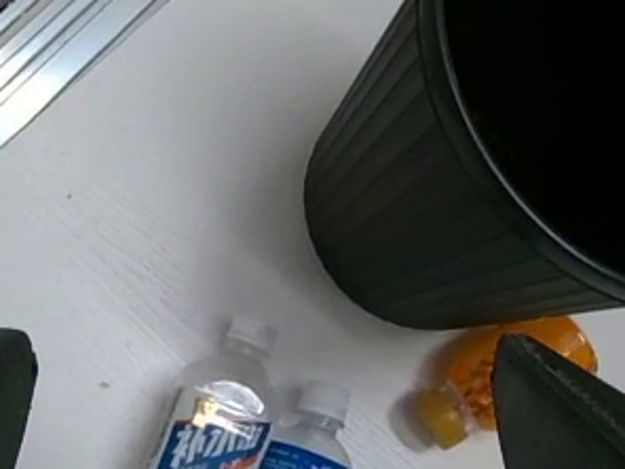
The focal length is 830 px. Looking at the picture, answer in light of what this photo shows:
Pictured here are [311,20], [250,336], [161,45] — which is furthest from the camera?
[311,20]

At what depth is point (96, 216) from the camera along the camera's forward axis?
54.7 cm

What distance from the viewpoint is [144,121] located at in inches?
22.58

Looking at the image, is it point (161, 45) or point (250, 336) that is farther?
point (161, 45)

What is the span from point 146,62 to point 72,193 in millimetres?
110

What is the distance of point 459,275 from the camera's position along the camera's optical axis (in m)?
0.43

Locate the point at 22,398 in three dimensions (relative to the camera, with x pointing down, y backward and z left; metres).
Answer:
(0.029, -0.147, 0.052)

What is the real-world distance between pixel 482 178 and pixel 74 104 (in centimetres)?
33.3

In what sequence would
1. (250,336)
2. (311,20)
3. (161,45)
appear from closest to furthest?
(250,336), (161,45), (311,20)

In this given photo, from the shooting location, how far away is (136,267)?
547 millimetres

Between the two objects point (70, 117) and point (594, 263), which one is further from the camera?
point (70, 117)

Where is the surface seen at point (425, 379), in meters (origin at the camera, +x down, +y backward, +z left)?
(0.102, -0.587, -0.080)

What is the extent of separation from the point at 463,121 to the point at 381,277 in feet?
0.64

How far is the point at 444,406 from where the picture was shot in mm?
555

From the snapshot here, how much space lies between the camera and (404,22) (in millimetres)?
394

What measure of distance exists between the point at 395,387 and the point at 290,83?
23.3 centimetres

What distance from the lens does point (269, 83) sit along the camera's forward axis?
0.61 meters

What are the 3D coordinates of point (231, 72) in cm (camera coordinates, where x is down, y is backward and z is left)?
(-11.7, -60.2, 5.9)

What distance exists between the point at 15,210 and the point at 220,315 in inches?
5.92

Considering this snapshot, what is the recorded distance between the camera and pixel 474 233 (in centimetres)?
37.4

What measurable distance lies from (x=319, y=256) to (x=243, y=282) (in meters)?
0.06

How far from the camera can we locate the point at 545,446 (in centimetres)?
11.9

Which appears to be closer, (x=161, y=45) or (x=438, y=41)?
(x=438, y=41)
